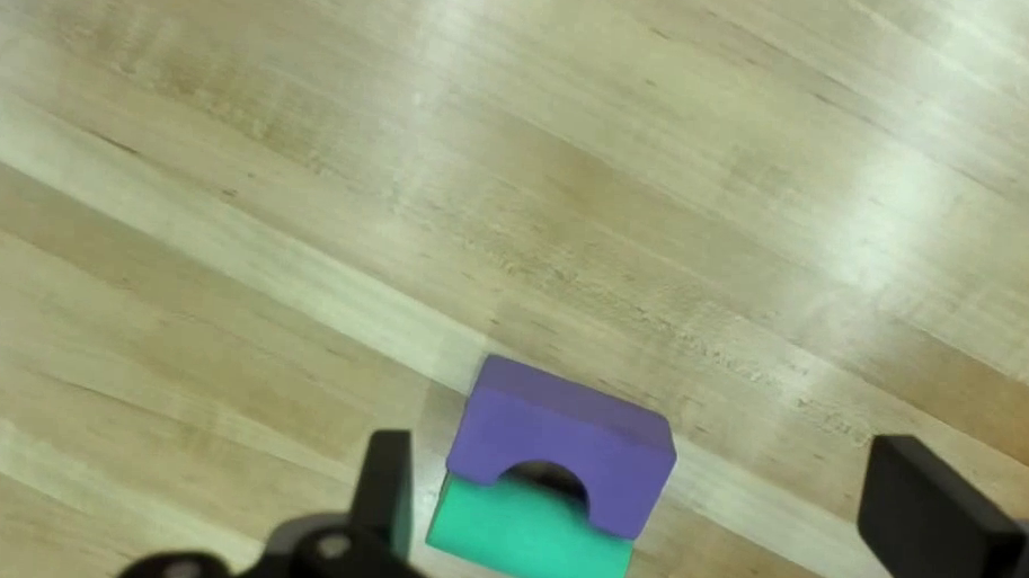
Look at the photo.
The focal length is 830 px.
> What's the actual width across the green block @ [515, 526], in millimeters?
I'd put it at 35 millimeters.
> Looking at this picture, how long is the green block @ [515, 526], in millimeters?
That's around 74 millimeters.
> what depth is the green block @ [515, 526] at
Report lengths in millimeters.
305 millimeters from the camera.
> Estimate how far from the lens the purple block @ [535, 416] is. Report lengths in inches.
Estimated at 11.5 inches.
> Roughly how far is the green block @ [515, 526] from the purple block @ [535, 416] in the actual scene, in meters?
roughly 0.044 meters
